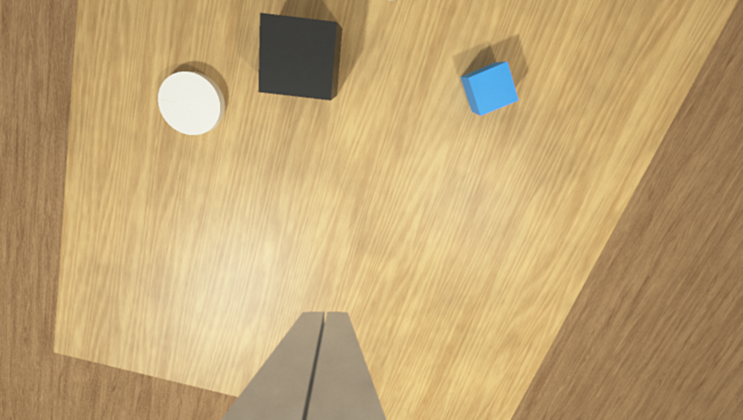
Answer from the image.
(1) Tell me how far the end effector's fingertips are from the block at (299,56).
Solution: about 25.3 centimetres
(2) Given the gripper's current pointing direction, how far ahead of the fingertips is the block at (490,87)?
Solution: about 26.1 centimetres
(3) What would it take, sideways and vertically, for the arm to point at the block at (490,87)?
Solution: 11.0 centimetres to the right; 4.4 centimetres up
(4) Along the approach direction, how far must the gripper still advance to reach the cap at (191,102)?
Solution: about 28.4 centimetres
(5) Is the closest approach of the TCP's axis to the spot at pixel (421,106) within 4 centimetres? Return a boolean.
Solution: false
